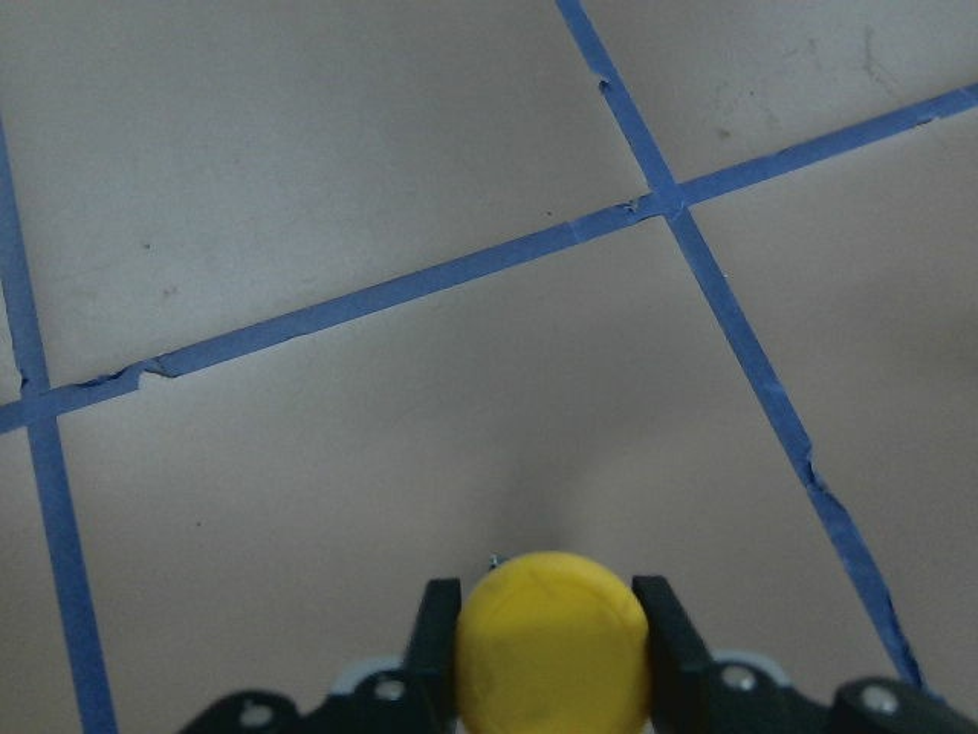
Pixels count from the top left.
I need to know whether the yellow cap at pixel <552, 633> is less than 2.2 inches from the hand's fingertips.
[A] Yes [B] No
[A] Yes
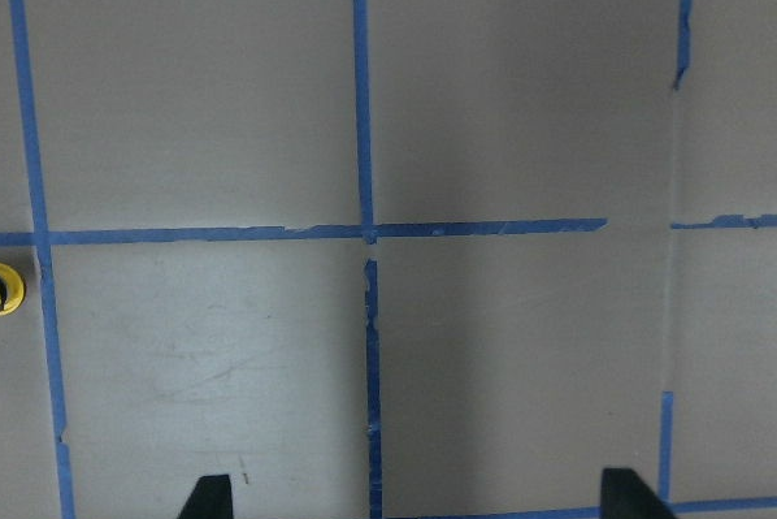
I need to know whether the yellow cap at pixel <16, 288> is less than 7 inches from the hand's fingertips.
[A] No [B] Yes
[A] No
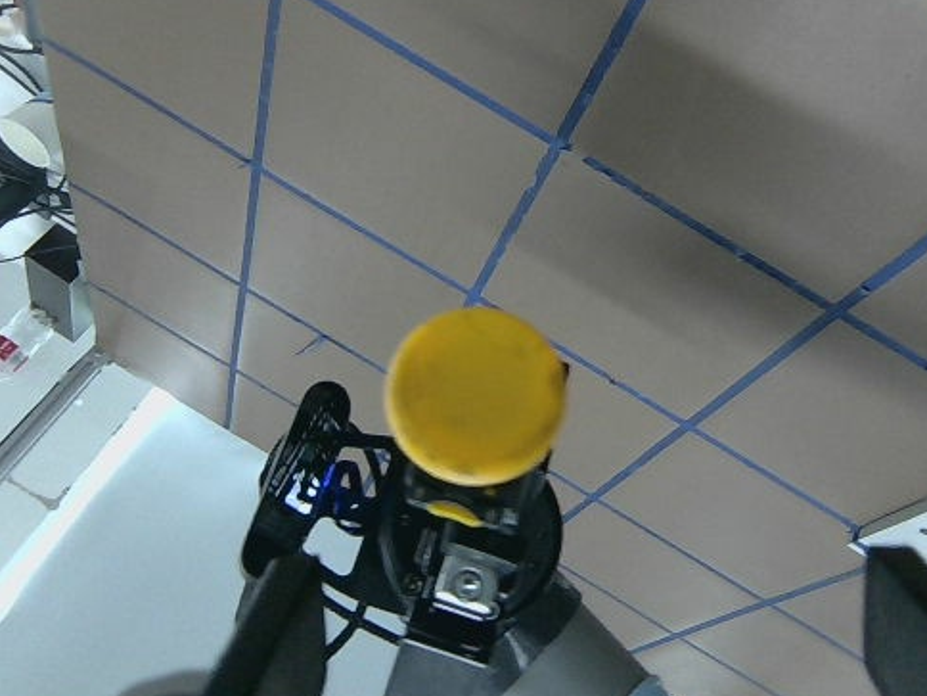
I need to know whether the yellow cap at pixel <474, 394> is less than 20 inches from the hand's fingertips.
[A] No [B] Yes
[B] Yes
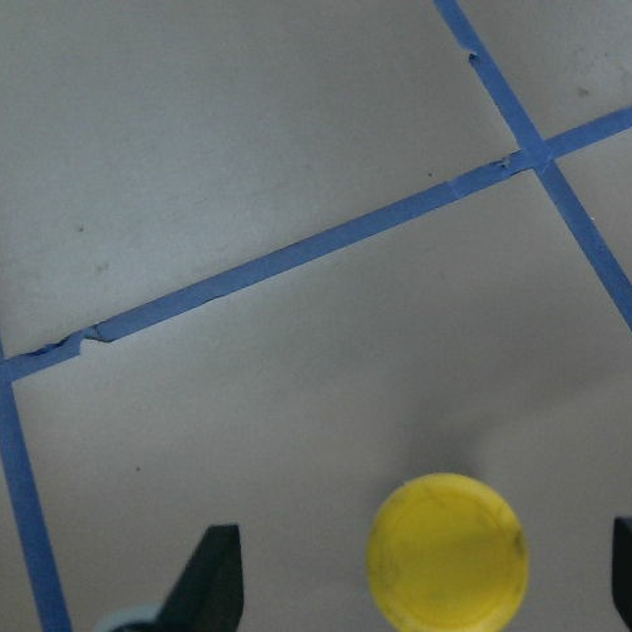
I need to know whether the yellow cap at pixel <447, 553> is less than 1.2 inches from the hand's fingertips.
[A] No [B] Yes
[B] Yes
